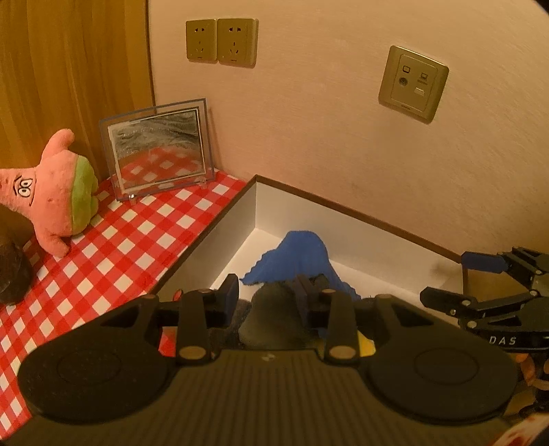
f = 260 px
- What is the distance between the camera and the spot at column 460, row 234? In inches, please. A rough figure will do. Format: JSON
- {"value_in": 13}
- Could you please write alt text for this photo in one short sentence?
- A black gripper reaches over an open box of soft items beside a red and white checkered surface with a plush toy on it.
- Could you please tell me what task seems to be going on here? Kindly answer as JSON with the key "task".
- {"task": "picking up or placing soft, cloth-like items in an open box"}
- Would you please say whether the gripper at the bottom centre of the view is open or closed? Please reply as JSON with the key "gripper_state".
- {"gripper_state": "open"}
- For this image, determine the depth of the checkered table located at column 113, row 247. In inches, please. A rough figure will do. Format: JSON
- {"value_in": 15}
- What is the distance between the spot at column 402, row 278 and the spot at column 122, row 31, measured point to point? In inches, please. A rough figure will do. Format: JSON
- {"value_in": 28}
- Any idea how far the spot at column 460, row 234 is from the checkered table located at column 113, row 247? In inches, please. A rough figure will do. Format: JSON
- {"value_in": 24}
